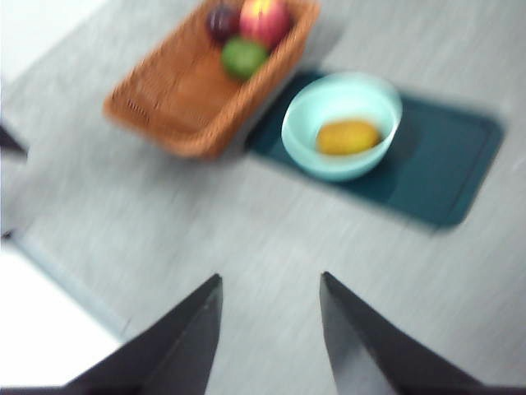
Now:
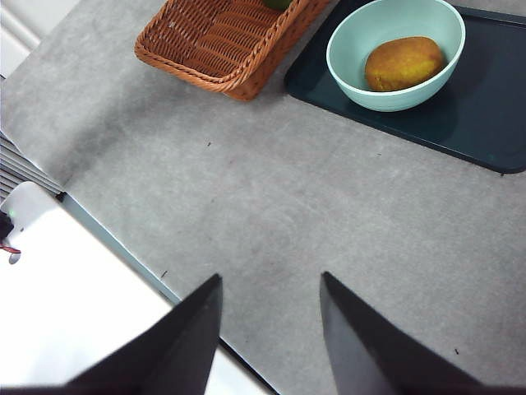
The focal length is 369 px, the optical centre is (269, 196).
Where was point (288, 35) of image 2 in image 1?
[248, 106]
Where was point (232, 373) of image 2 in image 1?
out of view
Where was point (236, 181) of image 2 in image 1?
[199, 235]
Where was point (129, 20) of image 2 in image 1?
[95, 77]
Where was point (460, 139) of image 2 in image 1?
[394, 203]
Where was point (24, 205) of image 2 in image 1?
out of view
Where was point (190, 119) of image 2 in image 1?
[155, 175]
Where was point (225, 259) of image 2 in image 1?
hidden
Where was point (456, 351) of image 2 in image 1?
hidden
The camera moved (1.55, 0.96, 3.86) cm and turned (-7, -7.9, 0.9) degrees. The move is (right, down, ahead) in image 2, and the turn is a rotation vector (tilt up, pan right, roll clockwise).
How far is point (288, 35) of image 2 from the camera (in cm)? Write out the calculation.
Same point in image 1: (248, 106)
Lens distortion: small
Without the rotation = (248, 106) rotated by (7, 7.9, -0.9) degrees = (297, 56)
Shift in y = 56 - 35 = 21 px
Pixels from centre = 56 - 196 = -140 px
Depth = (focal length · move down - pixels from centre · move ahead) / shift = (369 · 0.96 - (-140) · 3.86) / 21 = (354.24 - (-540.4)) / 21 = 894.64 / 21 = 42.6 cm
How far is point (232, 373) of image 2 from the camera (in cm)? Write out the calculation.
Same point in image 1: out of view, so can't triangulate
Depth ≈ 32.2 cm
